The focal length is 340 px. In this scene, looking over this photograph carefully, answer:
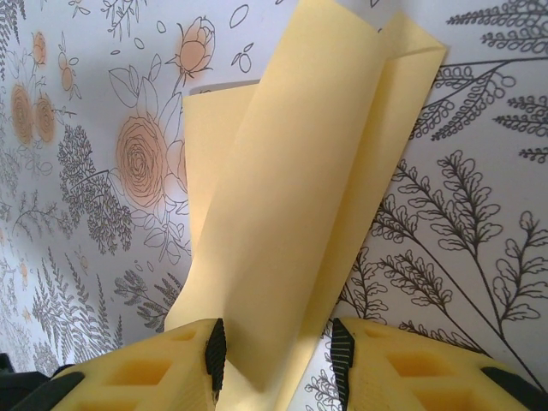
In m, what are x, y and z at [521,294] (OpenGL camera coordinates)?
(0.049, -0.018, -0.066)

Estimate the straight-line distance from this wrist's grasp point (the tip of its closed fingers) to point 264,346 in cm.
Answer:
0.9

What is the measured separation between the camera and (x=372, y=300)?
8.6 cm

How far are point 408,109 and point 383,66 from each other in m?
0.011

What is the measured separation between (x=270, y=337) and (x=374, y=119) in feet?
0.216

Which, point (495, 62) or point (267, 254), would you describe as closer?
point (495, 62)

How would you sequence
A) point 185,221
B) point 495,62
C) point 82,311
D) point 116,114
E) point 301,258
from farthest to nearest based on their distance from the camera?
point 82,311 > point 116,114 > point 185,221 > point 301,258 > point 495,62

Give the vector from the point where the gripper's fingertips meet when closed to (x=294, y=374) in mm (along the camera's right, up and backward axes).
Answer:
(4, -18, -11)

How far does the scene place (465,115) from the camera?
68 millimetres

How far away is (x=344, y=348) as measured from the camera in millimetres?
84

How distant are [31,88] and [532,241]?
26.2 centimetres

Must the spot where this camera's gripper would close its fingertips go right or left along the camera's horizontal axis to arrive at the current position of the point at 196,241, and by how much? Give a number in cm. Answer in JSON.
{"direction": "left", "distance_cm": 3.1}

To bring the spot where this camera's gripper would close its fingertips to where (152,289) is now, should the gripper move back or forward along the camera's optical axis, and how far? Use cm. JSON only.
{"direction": "forward", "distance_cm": 5.9}

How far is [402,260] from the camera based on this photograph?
80mm

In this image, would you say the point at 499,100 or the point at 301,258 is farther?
the point at 301,258

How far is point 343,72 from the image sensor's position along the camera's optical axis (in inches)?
2.89

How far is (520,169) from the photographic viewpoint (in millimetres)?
64

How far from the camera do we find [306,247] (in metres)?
0.086

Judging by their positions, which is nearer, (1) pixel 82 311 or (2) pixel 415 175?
(2) pixel 415 175

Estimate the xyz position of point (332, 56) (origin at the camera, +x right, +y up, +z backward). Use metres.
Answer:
(0.012, 0.033, -0.074)

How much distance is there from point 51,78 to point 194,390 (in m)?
0.198

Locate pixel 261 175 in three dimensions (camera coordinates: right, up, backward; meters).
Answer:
(-0.004, 0.008, -0.088)

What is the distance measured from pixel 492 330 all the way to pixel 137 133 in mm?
139

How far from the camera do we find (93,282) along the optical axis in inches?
7.54

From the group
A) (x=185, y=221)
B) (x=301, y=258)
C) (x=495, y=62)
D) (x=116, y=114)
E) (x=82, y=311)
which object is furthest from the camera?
(x=82, y=311)

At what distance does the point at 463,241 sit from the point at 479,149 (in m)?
0.019

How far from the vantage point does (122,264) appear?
0.166 meters
